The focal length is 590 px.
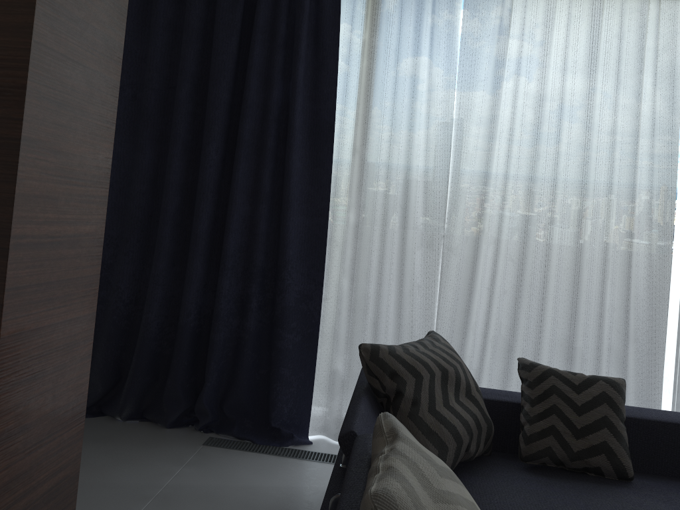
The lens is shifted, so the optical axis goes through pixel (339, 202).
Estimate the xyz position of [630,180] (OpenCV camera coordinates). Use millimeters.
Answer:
(1433, -107, 2893)

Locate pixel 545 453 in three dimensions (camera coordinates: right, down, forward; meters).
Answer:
(0.74, 0.90, 2.10)

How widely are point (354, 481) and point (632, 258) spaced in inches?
85.1

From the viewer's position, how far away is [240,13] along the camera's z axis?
10.2 ft

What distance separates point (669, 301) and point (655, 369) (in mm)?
360

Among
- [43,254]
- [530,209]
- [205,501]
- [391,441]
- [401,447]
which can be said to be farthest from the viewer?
[530,209]

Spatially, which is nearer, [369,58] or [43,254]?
[43,254]

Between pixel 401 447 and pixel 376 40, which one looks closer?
pixel 401 447

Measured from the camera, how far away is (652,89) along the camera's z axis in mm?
2908

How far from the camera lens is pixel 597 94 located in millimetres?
2977

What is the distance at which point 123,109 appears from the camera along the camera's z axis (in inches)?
125

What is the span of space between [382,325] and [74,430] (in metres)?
1.60

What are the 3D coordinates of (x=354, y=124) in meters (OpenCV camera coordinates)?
(0.08, -0.42, 3.15)

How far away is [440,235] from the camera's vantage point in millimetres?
3021

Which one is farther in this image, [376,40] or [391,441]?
[376,40]

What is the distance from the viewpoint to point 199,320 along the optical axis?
3106mm

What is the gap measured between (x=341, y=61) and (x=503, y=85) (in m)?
0.85

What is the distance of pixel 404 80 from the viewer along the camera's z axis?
3106 millimetres

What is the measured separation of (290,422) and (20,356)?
1.76 meters

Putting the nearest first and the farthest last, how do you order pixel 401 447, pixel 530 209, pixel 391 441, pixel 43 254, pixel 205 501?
pixel 401 447 < pixel 391 441 < pixel 43 254 < pixel 205 501 < pixel 530 209

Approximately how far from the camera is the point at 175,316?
3.15 metres

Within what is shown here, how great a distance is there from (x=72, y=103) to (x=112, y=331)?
1.78 m

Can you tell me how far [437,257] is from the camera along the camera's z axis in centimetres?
302
